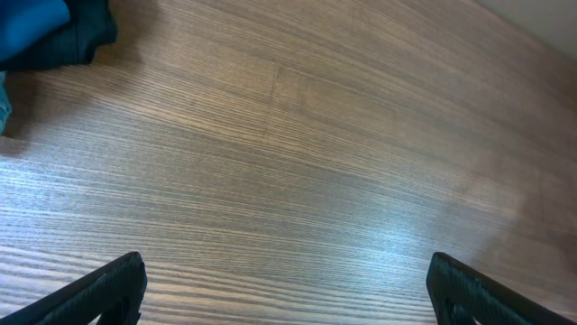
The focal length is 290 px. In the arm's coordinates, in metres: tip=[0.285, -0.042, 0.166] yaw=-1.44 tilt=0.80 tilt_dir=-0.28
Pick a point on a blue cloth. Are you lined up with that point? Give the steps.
Blue cloth: at (31, 17)
Going straight down, the gripper lands at: (207, 249)
Error right in the picture ≈ -0.130 m
Error up in the picture ≈ 0.141 m
Picture right, in the arm's axes = (cos(yaw), sin(yaw)) = (cos(-1.44), sin(-1.44)) = (0.130, -0.991)
Picture up, in the arm's axes = (-sin(yaw), cos(yaw)) = (0.991, 0.130)
Move = error right * picture right + error up * picture up = -0.130 * (0.130, -0.991) + 0.141 * (0.991, 0.130) = (0.123, 0.147) m
Target = tip + move = (0.285, -0.042) + (0.123, 0.147) = (0.408, 0.105) m
Distance to move = sqrt(0.123^2 + 0.147^2) = 0.192 m
Lined up (within 0.02 m)? 0.192 >= 0.02, so no
